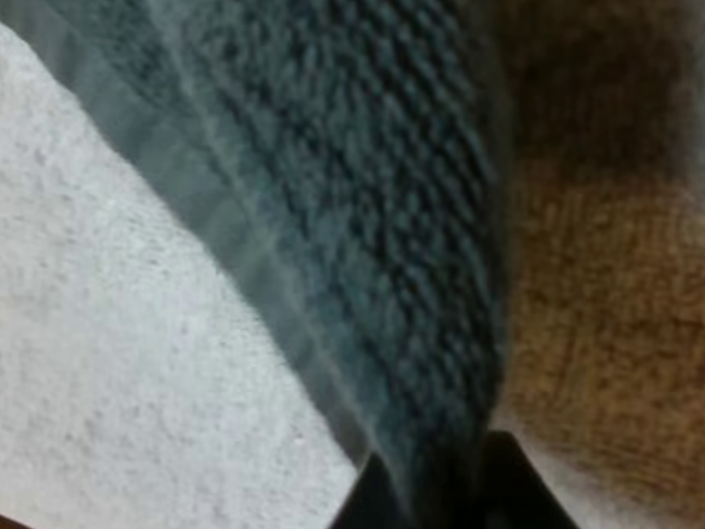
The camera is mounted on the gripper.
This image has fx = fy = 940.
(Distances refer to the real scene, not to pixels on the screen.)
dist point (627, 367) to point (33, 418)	15cm.
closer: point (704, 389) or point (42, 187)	Point (704, 389).
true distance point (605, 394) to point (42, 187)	13cm.
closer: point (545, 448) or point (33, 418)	Point (545, 448).
